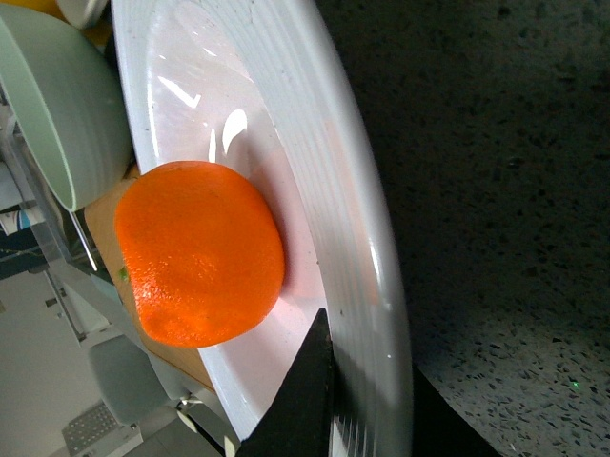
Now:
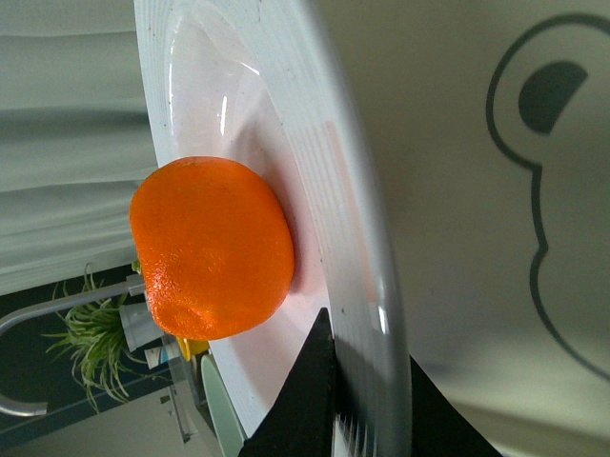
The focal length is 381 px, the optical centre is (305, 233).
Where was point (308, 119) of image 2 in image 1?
moved
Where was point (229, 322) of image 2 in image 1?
moved
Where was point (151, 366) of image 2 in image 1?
out of view
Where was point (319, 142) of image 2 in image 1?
moved
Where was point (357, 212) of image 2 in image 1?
moved
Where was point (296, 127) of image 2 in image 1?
moved
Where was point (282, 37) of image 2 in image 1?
moved
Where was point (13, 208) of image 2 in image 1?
out of view
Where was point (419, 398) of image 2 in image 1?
on the gripper
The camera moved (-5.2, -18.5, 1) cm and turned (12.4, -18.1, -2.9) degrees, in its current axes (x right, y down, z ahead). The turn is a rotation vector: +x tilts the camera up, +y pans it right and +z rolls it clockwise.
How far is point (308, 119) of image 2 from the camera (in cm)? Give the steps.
Same point in image 1: it moved, so can't triangulate
Depth ≈ 6.3 cm
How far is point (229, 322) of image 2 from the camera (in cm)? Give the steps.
Same point in image 1: it moved, so can't triangulate
Depth ≈ 13.7 cm
